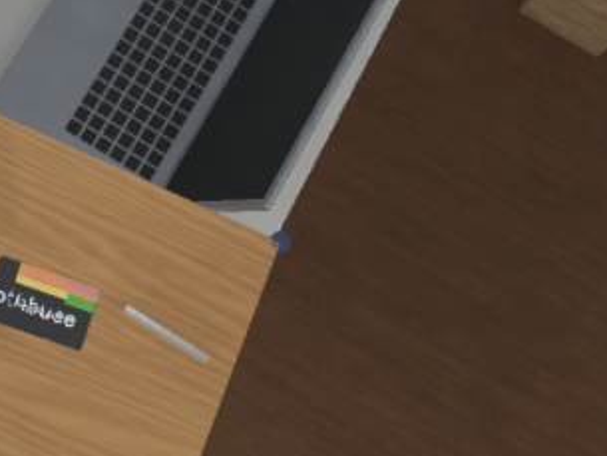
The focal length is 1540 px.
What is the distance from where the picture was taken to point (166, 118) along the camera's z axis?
5.708 feet

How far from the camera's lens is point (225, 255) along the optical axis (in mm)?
1286

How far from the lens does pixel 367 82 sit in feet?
8.625

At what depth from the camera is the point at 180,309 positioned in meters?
1.260

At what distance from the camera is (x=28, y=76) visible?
5.580 feet

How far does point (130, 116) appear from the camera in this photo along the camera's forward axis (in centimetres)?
172.7

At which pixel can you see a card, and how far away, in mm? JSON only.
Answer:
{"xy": [40, 303], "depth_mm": 1222}

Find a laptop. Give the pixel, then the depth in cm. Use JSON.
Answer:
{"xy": [188, 60], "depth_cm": 176.9}
